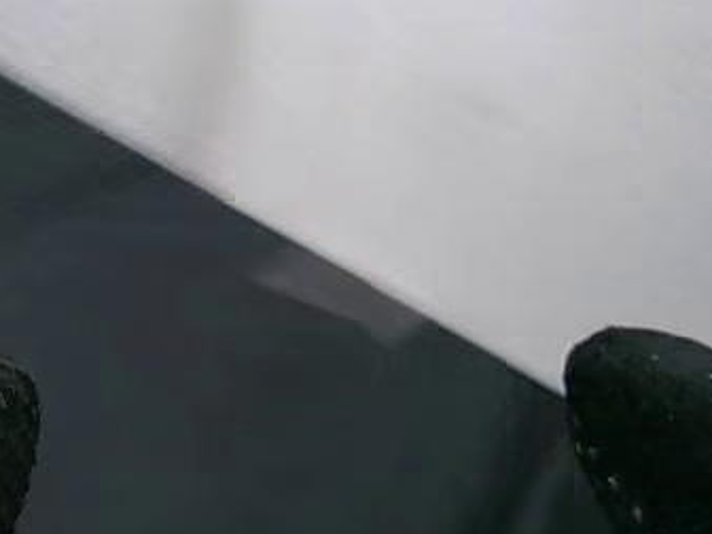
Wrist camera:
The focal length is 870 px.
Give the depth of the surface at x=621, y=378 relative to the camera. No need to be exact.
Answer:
Depth: 9 centimetres.
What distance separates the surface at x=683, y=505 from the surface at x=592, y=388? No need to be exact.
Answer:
Roughly 2 centimetres.
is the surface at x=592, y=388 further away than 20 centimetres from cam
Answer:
No.
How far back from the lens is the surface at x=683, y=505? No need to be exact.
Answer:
Close to 8 centimetres.
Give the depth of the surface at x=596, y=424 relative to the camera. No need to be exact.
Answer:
Its depth is about 10 centimetres.
